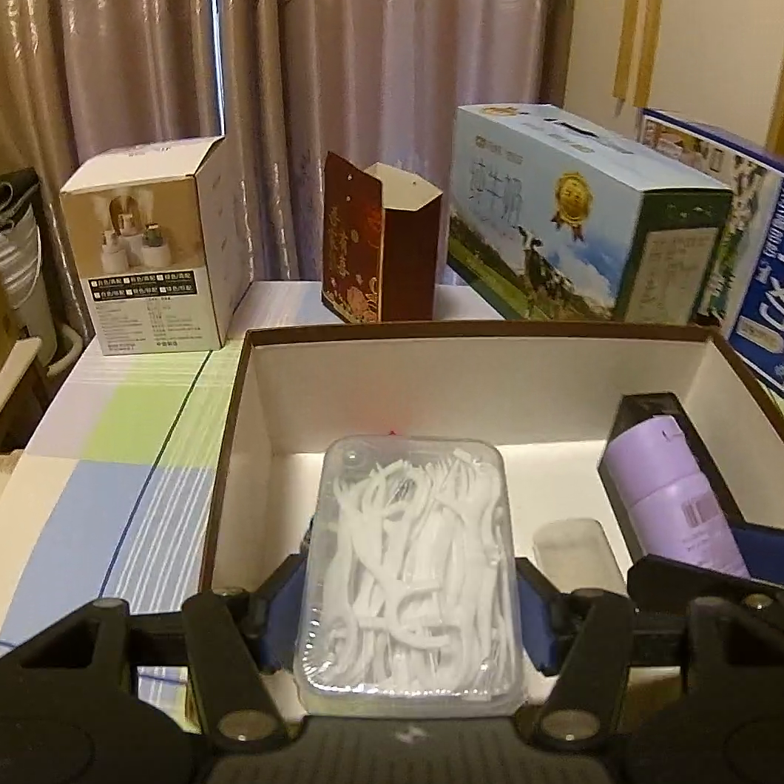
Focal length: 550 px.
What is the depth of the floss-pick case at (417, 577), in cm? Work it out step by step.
Real size ≈ 5.2 cm
Opposite edges: (306, 577), (515, 577)
Size in the image = 515 − 306 = 209 px
Distance from the camera = focal length × real size ÷ size in the image = 550 × 5.2 ÷ 209 = 13.7 cm
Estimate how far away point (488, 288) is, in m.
0.576
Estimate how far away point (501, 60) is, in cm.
108.5
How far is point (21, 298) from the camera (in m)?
1.112
